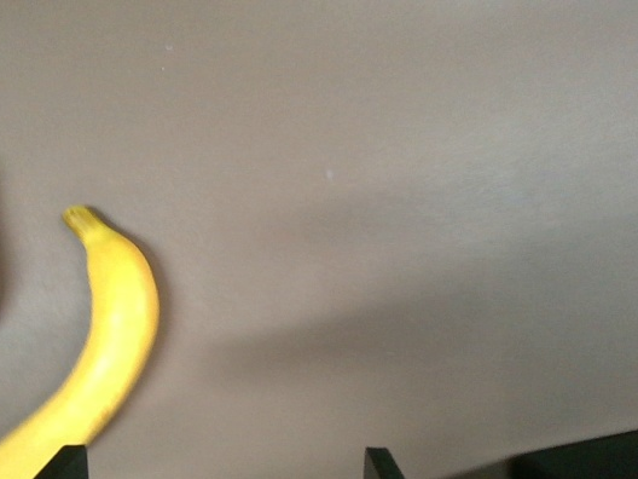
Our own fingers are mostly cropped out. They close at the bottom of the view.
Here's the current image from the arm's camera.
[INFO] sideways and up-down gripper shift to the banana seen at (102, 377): 0.078 m left / 0.005 m up
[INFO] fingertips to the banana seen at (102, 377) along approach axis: 0.107 m
